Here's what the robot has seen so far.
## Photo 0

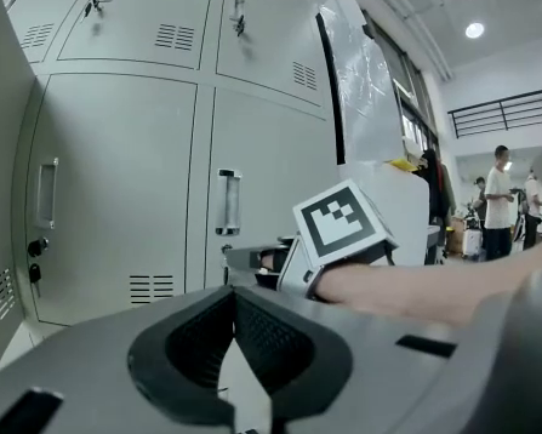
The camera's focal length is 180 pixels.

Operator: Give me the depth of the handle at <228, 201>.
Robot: roughly 29.0 centimeters
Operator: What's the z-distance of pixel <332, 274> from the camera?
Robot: roughly 16.4 centimeters
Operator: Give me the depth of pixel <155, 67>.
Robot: roughly 20.0 centimeters
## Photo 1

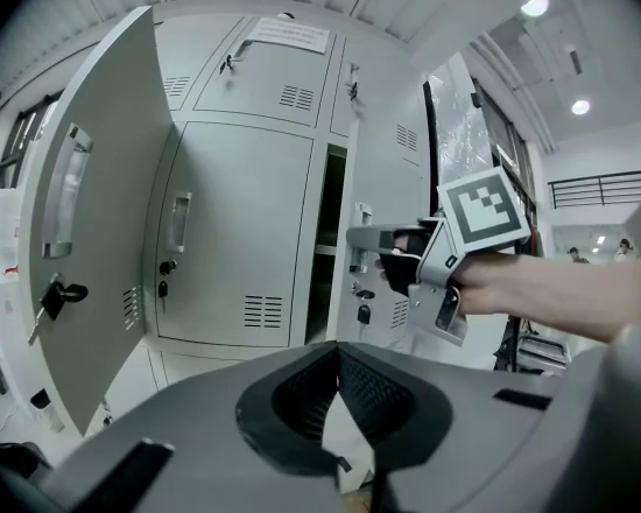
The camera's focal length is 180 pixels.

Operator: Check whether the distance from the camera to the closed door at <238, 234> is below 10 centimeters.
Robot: no
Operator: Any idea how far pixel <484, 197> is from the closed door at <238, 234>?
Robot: roughly 33.9 centimeters
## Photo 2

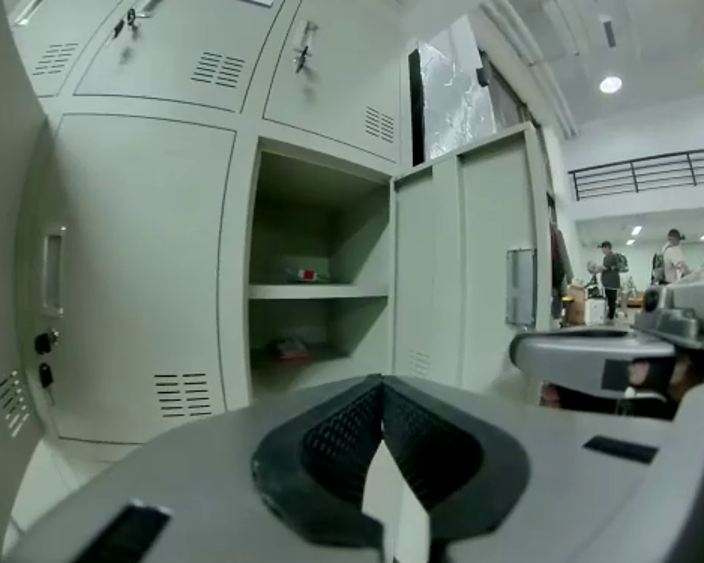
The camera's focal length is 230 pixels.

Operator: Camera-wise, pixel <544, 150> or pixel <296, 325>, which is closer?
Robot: pixel <296, 325>
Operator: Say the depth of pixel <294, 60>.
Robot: roughly 28.3 centimeters
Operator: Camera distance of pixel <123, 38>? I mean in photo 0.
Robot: roughly 15.7 centimeters
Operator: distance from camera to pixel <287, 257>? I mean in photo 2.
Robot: roughly 69.2 centimeters
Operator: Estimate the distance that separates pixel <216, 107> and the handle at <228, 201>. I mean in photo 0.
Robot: roughly 16.3 centimeters
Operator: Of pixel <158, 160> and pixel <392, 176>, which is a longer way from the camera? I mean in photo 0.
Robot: pixel <392, 176>
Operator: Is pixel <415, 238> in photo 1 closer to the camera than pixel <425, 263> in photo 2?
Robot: yes
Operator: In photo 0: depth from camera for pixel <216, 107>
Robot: roughly 26.3 centimeters
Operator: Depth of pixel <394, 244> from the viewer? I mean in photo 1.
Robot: roughly 17.7 centimeters
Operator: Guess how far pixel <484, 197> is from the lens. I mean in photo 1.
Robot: roughly 10.5 centimeters
